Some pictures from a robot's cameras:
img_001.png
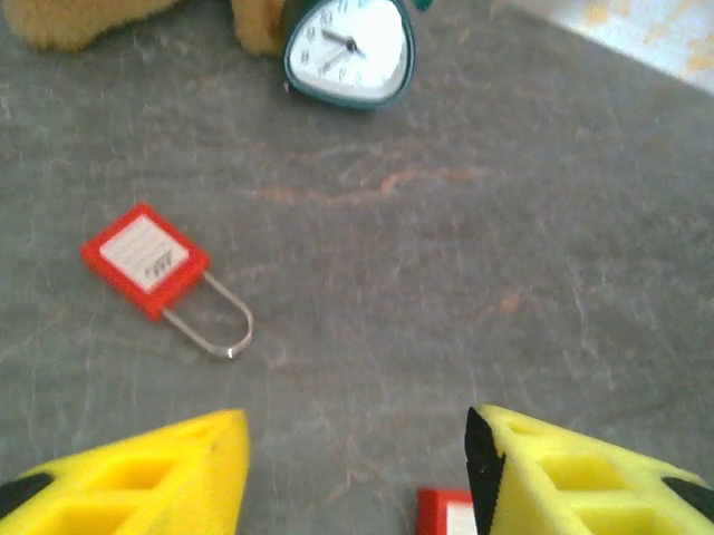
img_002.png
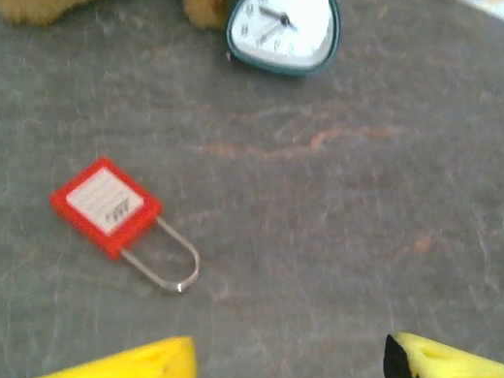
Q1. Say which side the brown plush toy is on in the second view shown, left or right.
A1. Left

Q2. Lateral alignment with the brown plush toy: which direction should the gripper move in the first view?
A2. Left

